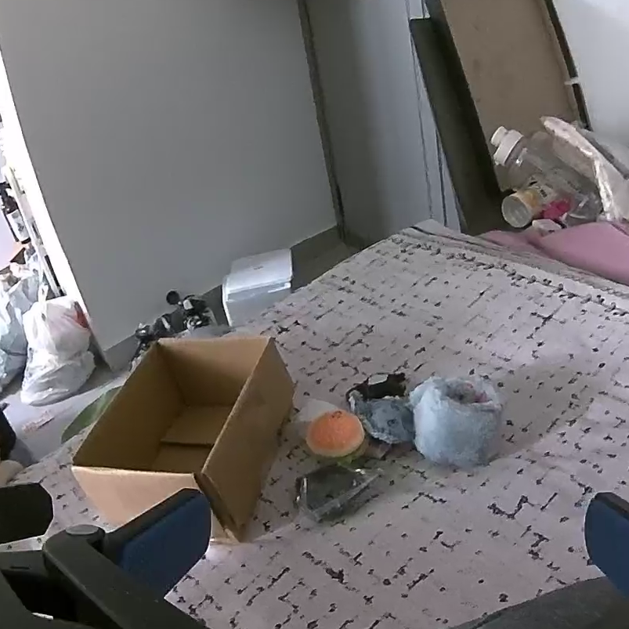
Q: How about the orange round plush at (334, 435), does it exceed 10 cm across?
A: No.
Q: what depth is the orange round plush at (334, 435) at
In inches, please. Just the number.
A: 21.0
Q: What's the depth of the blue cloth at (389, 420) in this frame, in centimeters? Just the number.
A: 54.9
